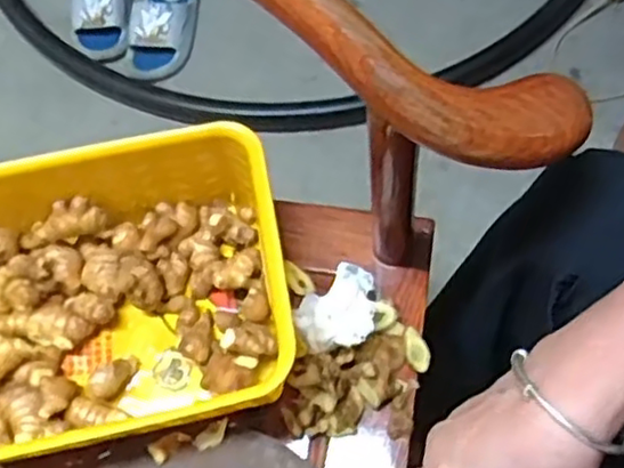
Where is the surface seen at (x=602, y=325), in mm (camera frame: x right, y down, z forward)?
(136, 43, 338)

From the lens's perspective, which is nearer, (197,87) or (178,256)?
(178,256)

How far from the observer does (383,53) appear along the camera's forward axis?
14.70 inches

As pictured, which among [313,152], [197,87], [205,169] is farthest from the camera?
[197,87]

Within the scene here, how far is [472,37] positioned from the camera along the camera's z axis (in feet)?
3.966

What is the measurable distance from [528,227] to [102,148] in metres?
0.307

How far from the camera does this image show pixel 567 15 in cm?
113.4

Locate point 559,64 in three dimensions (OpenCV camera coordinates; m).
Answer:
(0.396, -0.271, 1.138)

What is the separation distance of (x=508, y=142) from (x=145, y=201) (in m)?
0.313

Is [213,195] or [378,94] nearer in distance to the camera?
[378,94]

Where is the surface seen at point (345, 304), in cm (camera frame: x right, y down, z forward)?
(2.4, 5.1, 53.5)

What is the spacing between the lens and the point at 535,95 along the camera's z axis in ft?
1.275

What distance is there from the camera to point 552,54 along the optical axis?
3.702 ft

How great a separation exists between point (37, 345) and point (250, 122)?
596mm

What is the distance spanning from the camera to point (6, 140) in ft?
3.919

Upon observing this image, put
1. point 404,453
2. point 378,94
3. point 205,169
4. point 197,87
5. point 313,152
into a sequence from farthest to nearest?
point 197,87
point 313,152
point 205,169
point 404,453
point 378,94

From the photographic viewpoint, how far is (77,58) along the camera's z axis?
1182 mm

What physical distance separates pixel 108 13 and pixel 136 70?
0.104m

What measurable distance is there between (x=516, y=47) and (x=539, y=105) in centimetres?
79.2

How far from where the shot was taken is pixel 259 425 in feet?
1.757

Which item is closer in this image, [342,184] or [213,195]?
[213,195]

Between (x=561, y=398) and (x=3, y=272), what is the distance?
1.369 feet

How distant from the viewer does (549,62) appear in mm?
1129
